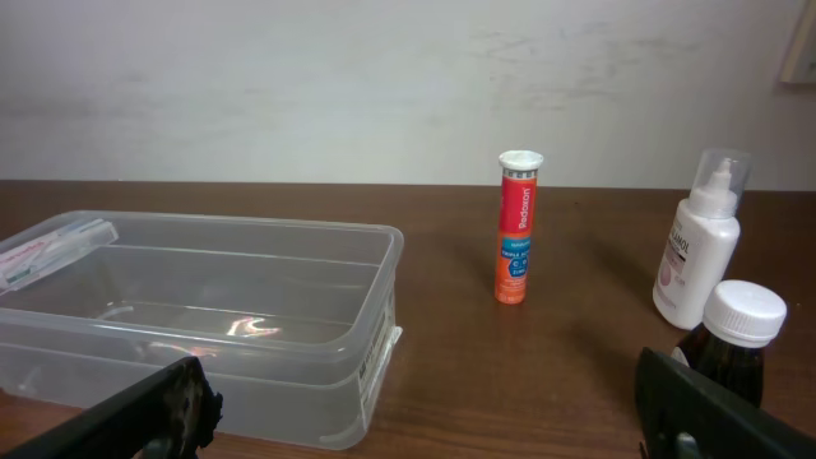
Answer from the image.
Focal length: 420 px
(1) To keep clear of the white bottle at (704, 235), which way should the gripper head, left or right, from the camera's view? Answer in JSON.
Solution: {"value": "left"}
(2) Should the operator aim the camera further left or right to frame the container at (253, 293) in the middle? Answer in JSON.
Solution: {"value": "left"}
